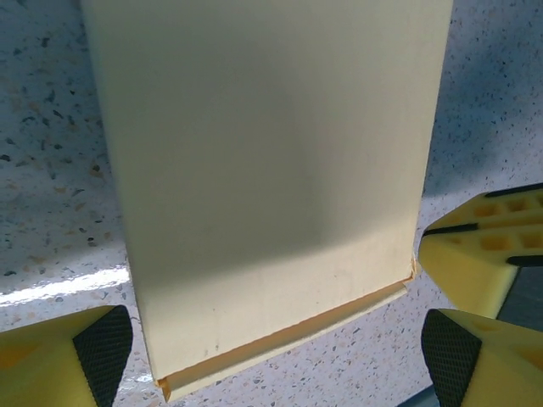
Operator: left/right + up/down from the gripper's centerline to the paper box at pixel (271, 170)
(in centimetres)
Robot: 0.1 left, then 4.1 up
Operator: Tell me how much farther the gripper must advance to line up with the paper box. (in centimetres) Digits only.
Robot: 1.4
